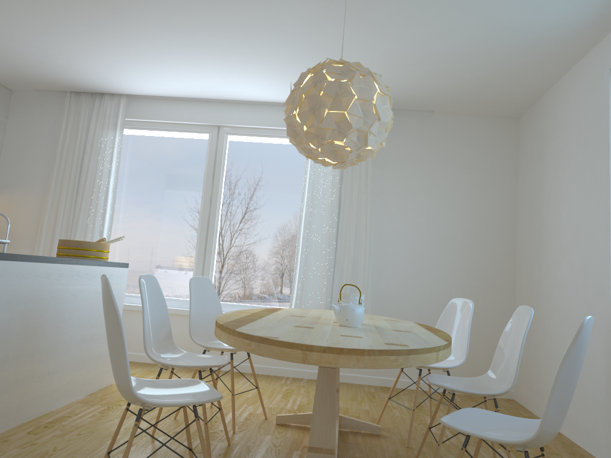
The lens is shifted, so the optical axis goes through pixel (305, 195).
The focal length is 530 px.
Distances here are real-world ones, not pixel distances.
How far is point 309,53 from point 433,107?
1599mm

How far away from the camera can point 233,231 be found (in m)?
5.43

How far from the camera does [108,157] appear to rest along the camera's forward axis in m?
5.52

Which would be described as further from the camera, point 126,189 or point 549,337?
point 126,189

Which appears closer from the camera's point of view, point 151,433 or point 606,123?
point 151,433

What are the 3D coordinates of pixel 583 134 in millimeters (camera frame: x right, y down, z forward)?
(1986, -437, 3767)

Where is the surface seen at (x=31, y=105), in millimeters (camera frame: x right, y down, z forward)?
(-2969, -975, 5730)

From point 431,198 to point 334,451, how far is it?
11.2 feet

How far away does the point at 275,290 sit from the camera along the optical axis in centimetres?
531

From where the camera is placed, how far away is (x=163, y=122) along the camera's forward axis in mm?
5646

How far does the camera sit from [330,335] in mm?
2157

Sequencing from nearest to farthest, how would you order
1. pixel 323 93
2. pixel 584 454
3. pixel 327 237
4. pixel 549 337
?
pixel 323 93 < pixel 584 454 < pixel 549 337 < pixel 327 237

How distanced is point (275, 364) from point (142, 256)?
1758mm

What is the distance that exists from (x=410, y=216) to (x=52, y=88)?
396 centimetres

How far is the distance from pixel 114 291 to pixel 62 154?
2160 mm

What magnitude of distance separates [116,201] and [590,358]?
4516 mm

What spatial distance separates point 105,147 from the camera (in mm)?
5506

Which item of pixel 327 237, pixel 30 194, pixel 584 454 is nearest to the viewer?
pixel 584 454

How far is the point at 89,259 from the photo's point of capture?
3955 millimetres

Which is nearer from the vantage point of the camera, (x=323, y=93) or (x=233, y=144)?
(x=323, y=93)

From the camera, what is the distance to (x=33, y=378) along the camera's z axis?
308 centimetres

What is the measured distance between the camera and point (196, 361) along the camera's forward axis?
2.89 meters

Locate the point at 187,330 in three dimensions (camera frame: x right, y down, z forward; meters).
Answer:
(-1.17, 1.33, 5.22)
